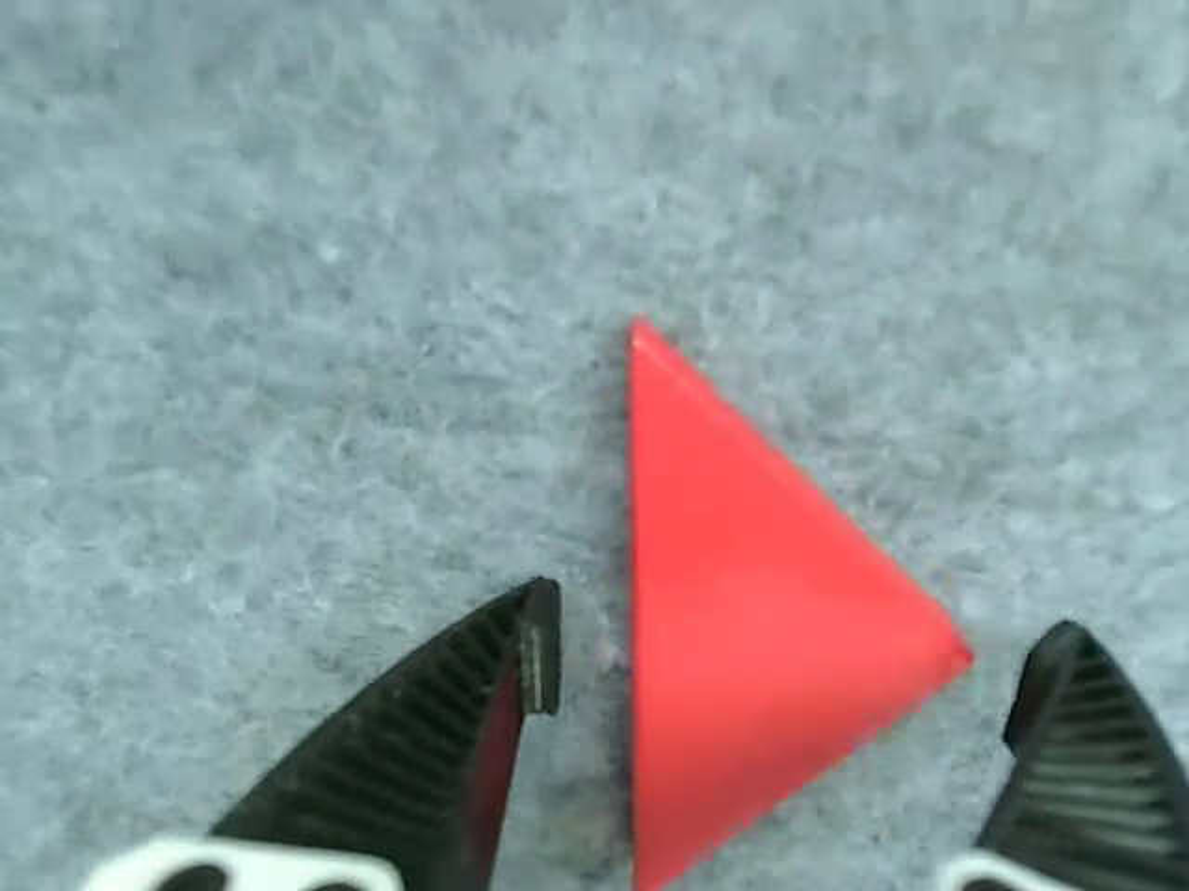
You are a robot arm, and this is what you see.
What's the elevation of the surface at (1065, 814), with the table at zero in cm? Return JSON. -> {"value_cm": 4.5}
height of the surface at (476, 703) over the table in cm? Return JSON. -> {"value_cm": 2.6}
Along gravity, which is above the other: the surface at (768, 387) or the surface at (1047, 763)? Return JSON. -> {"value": "surface at (1047, 763)"}
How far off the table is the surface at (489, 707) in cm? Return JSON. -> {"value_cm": 2.7}
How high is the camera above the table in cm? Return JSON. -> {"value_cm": 10.6}
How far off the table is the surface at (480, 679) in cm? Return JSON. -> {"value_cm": 2.2}
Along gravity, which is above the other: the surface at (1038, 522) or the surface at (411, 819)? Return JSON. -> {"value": "surface at (411, 819)"}
